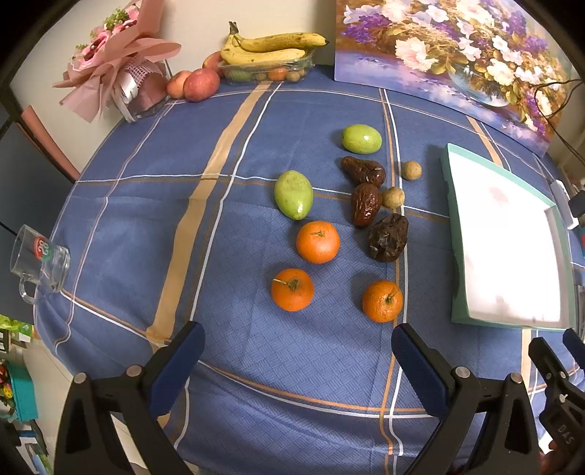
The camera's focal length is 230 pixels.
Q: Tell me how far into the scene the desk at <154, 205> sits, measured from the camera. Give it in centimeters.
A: 24.6 centimeters
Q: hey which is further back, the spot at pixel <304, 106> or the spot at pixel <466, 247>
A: the spot at pixel <304, 106>
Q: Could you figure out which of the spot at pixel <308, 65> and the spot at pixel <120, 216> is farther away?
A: the spot at pixel <308, 65>
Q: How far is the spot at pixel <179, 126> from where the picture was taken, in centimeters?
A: 31.0 centimeters
